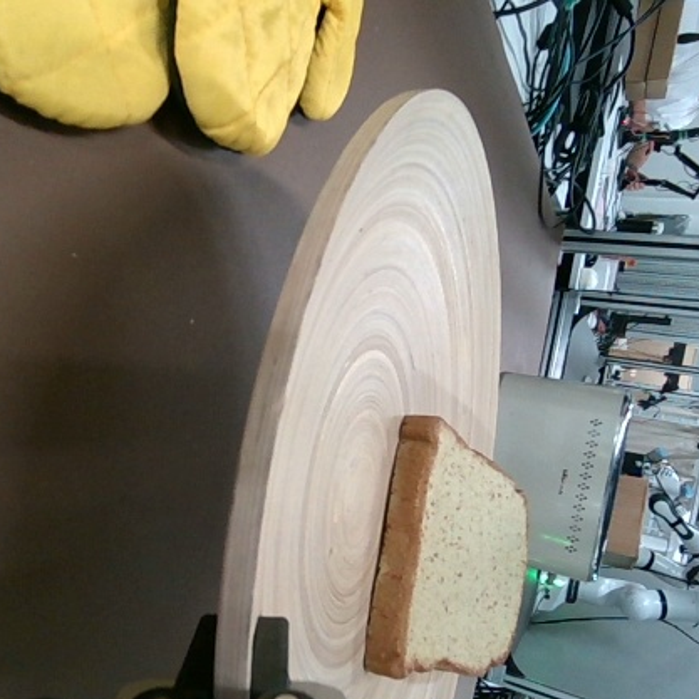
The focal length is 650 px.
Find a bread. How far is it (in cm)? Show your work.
Location: (453, 570)
Opposite edges: (433, 672), (472, 449)
Span in the image = √((472 - 433)² + (672 - 449)²) = 226 px
Actual span ≈ 9.7 cm
Depth = focal length × actual span / span in the image = 650 × 9.7 / 226 = 27.9 cm
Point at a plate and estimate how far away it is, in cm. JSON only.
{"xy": [376, 336], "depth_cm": 22.6}
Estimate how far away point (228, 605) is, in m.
0.122
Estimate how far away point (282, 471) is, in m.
0.176
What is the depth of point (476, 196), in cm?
26.3
